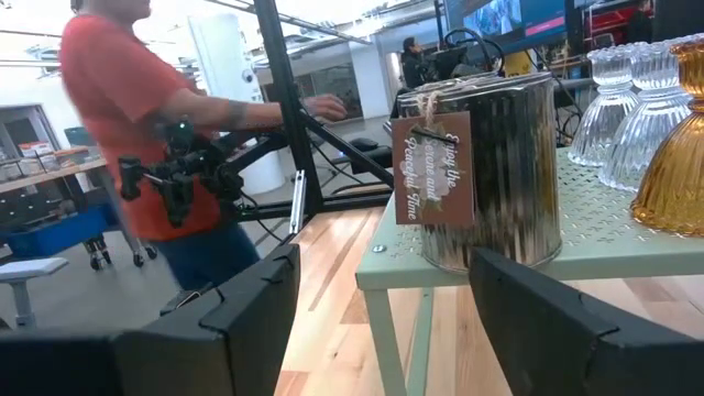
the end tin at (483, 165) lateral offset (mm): 49 right
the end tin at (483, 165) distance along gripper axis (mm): 61
